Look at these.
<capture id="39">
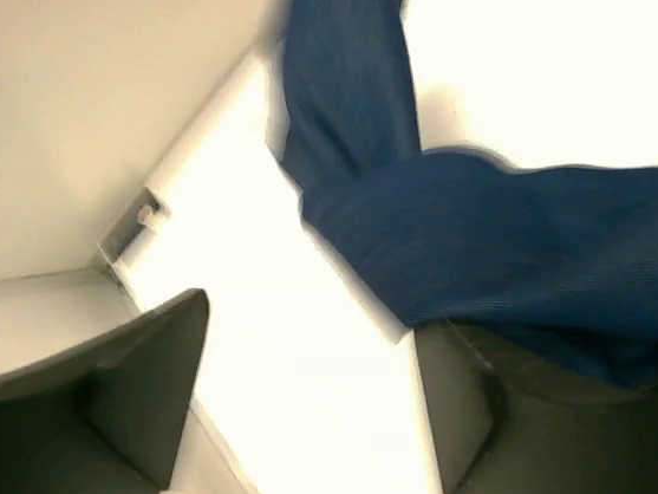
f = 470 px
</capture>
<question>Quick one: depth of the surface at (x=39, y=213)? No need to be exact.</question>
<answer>48 centimetres</answer>
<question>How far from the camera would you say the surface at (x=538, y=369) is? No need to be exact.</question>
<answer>8 centimetres</answer>
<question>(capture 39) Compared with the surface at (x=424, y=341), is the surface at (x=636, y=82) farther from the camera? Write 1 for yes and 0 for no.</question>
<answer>1</answer>
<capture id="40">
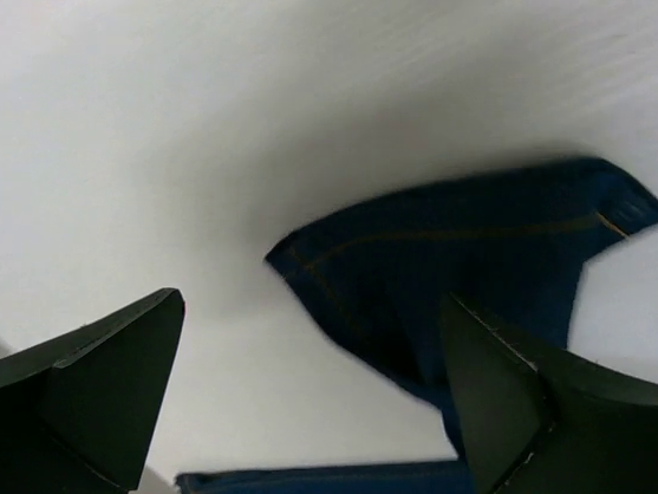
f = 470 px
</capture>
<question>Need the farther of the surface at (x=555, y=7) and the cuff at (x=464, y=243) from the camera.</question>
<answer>the cuff at (x=464, y=243)</answer>
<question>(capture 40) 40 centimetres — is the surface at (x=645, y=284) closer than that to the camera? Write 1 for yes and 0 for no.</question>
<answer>1</answer>
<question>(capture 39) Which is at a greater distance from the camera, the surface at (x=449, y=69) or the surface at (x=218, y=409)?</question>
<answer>the surface at (x=218, y=409)</answer>
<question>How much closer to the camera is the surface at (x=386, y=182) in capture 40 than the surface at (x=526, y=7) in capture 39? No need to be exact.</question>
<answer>21 centimetres</answer>
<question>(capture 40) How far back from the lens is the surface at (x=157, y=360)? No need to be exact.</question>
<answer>13 centimetres</answer>
